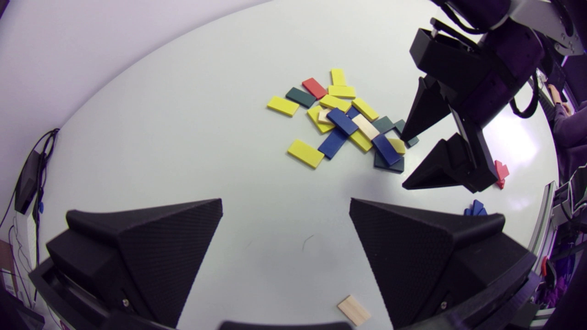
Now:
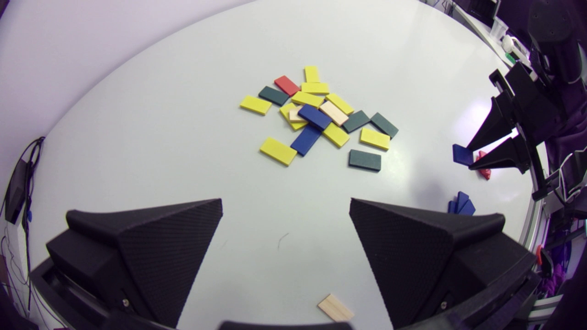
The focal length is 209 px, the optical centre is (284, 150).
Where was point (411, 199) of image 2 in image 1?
[429, 205]
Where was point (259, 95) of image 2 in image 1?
[287, 96]
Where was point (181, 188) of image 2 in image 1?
[206, 186]
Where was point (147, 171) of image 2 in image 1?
[170, 168]
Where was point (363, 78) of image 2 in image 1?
[388, 83]
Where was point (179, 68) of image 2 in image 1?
[203, 64]
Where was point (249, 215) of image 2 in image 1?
[275, 216]
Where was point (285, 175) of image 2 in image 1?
[312, 178]
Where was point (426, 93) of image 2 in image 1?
hidden
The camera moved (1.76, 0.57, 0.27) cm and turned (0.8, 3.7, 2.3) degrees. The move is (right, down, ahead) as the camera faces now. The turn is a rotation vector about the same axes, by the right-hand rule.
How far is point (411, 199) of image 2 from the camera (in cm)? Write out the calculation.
In image 1: (429, 205)
Lens distortion: too large to triangulate
Estimated depth ≈ 22.1 cm
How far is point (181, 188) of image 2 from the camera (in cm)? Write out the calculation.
In image 1: (206, 186)
Lens distortion: too large to triangulate
Estimated depth ≈ 23.9 cm
